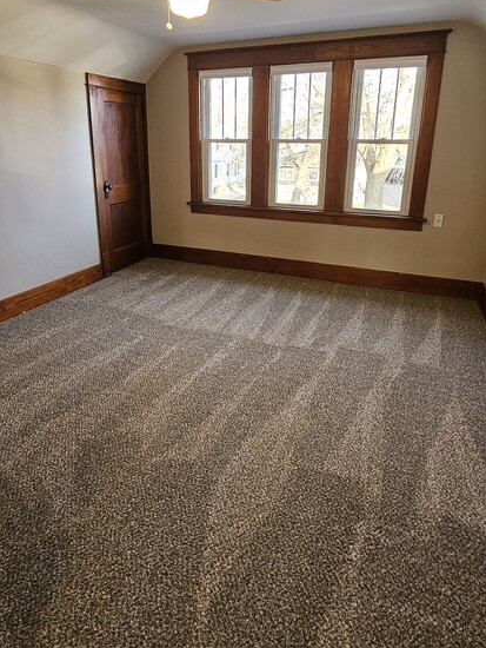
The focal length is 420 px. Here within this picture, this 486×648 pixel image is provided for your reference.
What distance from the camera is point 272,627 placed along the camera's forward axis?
1478 millimetres

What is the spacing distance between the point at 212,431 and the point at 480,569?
1205mm

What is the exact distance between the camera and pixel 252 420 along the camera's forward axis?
7.79ft

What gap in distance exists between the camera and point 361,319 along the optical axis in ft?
11.7

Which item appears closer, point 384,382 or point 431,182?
point 384,382

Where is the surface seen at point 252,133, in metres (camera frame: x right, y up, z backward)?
(0.10, 2.02, -4.13)

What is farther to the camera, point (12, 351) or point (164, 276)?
point (164, 276)

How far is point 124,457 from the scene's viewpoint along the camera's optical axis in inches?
82.7

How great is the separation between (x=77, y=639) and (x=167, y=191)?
13.8 feet

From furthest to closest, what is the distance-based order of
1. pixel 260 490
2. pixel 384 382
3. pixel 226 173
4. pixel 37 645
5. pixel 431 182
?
pixel 226 173
pixel 431 182
pixel 384 382
pixel 260 490
pixel 37 645

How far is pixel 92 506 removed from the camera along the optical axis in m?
1.86

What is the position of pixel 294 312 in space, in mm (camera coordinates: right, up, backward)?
(443, 134, -3670)

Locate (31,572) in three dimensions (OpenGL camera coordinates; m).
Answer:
(-0.74, -0.84, -1.61)

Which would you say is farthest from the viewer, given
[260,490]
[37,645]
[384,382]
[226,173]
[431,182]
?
[226,173]

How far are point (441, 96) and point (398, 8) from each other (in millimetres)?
879

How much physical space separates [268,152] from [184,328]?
212 cm

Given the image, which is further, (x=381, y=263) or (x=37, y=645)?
(x=381, y=263)

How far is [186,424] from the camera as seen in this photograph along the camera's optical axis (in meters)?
2.32

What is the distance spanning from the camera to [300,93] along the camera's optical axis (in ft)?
12.7

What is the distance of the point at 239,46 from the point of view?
3.79 m

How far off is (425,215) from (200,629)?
141 inches

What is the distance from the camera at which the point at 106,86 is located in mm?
3855

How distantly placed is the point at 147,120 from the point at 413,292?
11.3 feet
